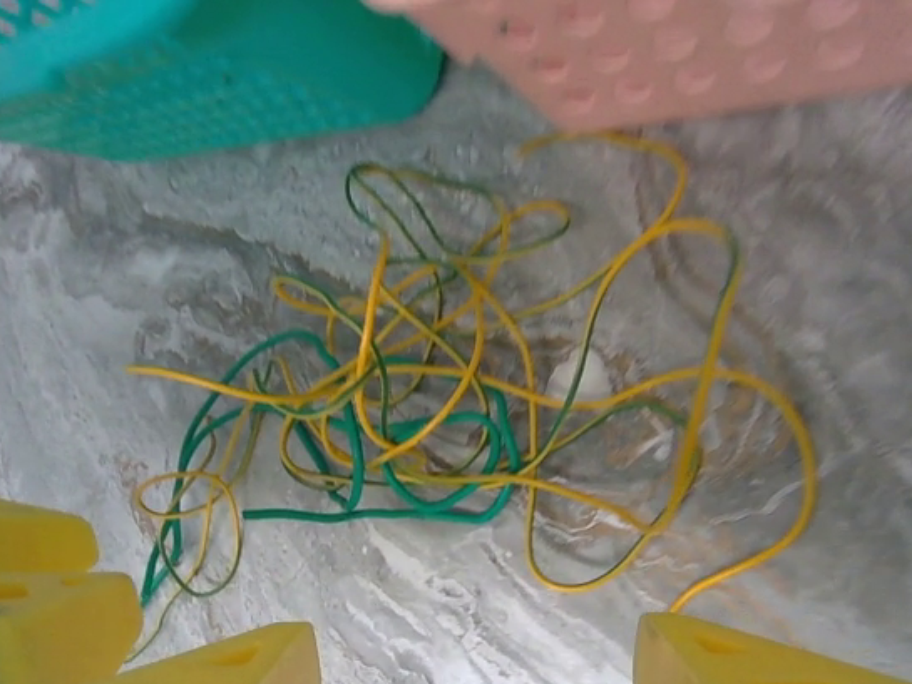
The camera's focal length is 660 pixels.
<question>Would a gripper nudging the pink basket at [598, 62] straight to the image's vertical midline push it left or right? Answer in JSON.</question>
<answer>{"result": "left"}</answer>
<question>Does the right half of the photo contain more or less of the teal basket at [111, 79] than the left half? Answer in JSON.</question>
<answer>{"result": "less"}</answer>
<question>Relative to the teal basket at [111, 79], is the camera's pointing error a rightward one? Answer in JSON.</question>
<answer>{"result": "yes"}</answer>
